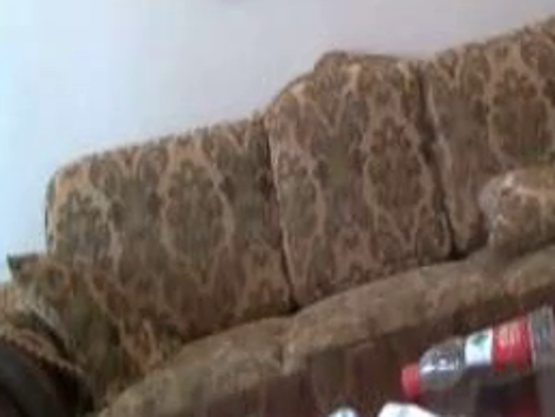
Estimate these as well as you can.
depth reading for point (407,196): 2.29 m.
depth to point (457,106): 2.32 m.
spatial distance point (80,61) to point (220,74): 0.51 m.
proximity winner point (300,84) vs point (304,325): Point (304,325).
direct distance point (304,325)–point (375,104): 0.72 m.
